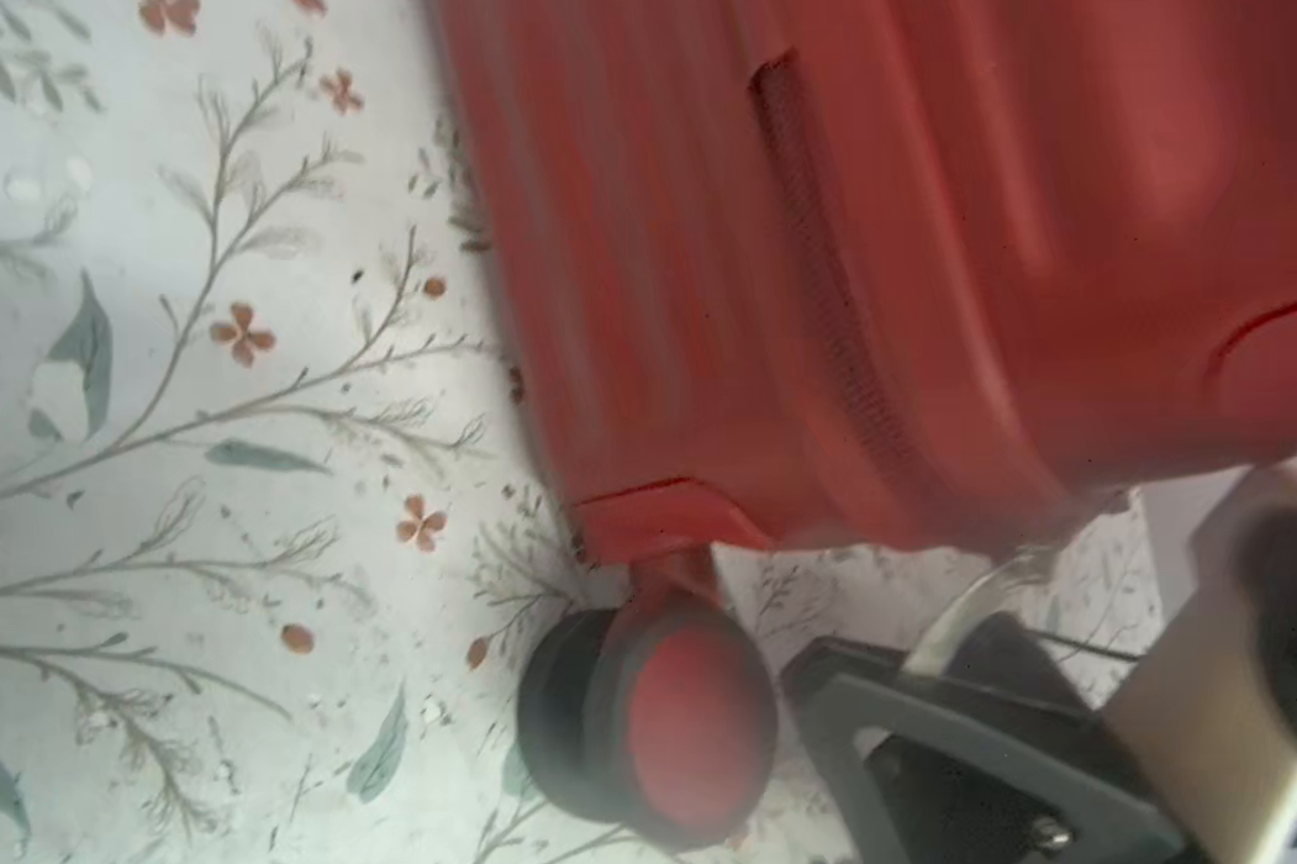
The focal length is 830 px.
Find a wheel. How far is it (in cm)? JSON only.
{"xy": [648, 696], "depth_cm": 20.8}
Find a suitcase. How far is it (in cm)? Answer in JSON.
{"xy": [1092, 99], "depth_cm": 12.3}
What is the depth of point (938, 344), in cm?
14.1
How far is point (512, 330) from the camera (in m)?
0.253
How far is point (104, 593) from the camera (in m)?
0.168
